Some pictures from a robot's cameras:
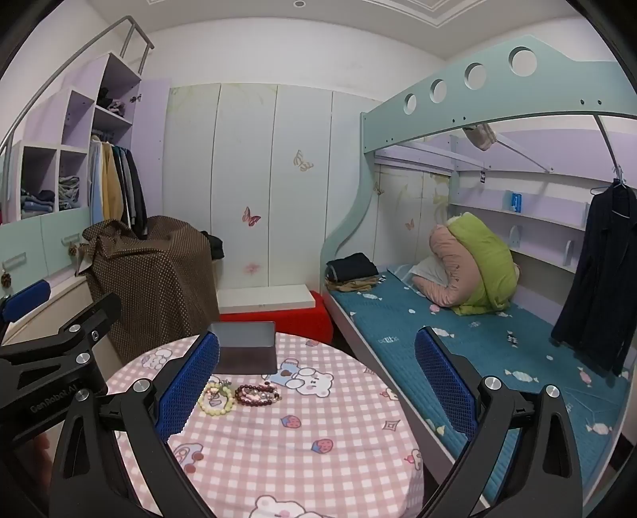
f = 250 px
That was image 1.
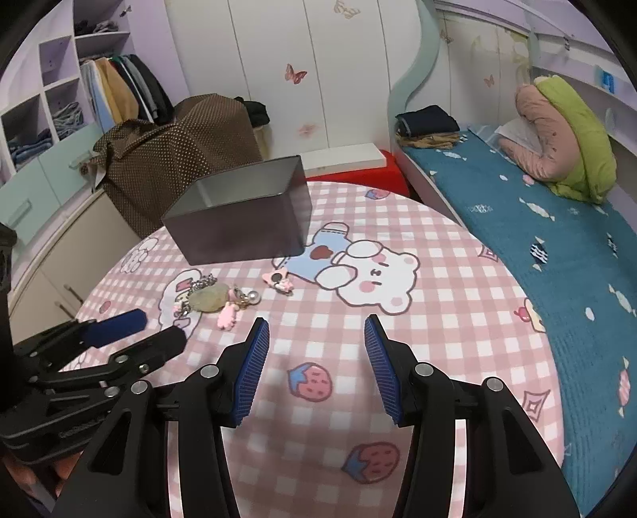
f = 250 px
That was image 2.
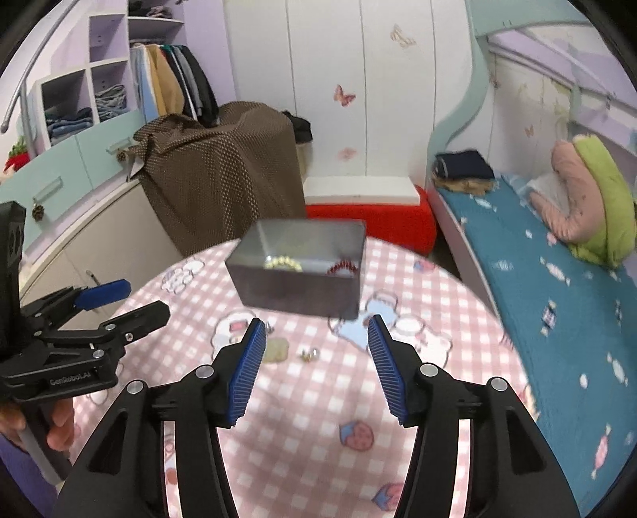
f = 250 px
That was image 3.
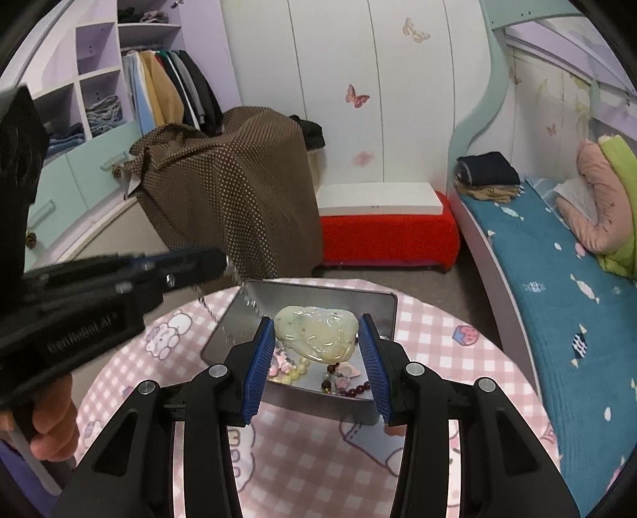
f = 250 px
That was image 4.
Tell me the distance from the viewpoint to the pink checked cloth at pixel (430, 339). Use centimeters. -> 22.6 centimetres
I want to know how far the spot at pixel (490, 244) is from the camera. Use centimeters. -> 76.5 centimetres
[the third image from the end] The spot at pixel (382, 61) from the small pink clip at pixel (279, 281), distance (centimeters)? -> 145.7 centimetres
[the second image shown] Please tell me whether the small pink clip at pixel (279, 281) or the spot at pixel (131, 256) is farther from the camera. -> The spot at pixel (131, 256)
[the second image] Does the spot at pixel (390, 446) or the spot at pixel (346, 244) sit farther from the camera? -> The spot at pixel (346, 244)
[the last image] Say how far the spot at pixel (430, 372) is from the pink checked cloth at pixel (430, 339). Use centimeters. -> 17.8 centimetres
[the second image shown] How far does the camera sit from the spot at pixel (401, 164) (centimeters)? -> 125.0 centimetres
